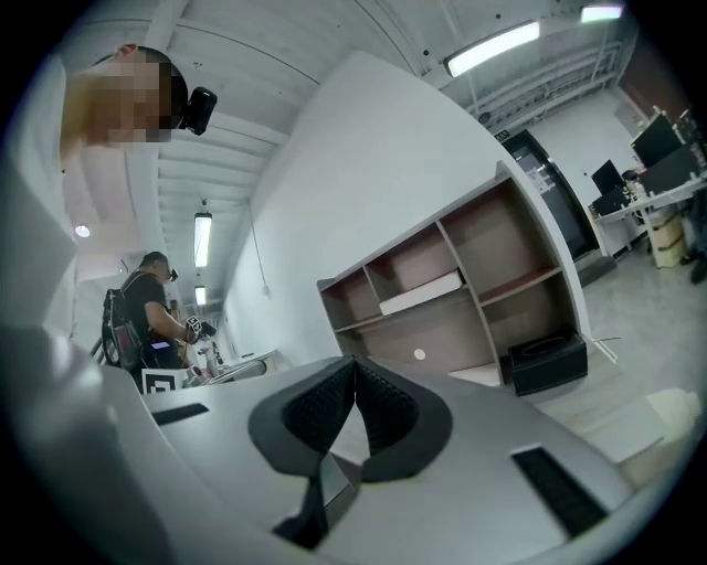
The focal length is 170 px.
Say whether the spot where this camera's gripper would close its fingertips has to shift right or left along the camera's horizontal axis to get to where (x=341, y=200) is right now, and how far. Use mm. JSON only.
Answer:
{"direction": "left", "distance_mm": 71}

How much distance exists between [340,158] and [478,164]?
27.99 inches

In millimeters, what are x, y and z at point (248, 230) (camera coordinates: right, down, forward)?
(-1413, -641, 1914)

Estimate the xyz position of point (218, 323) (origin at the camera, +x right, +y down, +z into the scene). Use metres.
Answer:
(-4.302, 1.403, 4.244)

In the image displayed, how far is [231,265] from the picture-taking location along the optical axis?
270.3 cm

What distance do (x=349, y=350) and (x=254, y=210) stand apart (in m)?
1.917

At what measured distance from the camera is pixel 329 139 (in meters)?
0.873

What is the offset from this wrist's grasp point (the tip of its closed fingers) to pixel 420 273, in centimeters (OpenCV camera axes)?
(25.8, -7.6, 52.2)

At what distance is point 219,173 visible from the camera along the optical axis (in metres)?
1.375

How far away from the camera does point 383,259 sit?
0.680 m

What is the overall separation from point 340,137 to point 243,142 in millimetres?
1208

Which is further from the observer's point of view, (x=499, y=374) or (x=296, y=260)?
(x=296, y=260)

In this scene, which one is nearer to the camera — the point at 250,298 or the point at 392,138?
the point at 392,138

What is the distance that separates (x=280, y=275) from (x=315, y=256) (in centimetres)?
54.5

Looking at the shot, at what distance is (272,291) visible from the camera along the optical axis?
1524 mm

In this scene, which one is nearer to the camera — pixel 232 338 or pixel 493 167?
pixel 493 167

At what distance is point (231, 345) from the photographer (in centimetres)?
380.3

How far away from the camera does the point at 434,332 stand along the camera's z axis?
0.613m

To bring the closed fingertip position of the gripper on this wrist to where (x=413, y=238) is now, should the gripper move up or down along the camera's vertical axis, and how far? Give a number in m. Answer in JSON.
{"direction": "up", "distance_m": 0.192}

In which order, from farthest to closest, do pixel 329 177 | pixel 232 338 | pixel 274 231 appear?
1. pixel 232 338
2. pixel 274 231
3. pixel 329 177

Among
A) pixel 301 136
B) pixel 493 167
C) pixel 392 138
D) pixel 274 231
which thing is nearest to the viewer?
pixel 493 167

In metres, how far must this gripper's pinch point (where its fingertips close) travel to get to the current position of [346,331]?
0.745

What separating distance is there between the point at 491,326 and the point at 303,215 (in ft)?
3.954

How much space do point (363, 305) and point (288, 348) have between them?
3.450 feet

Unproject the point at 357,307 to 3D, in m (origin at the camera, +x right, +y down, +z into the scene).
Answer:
(0.006, 0.145, 0.843)

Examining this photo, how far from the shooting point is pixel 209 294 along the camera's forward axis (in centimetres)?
366.2

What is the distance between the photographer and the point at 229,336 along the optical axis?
12.519 feet
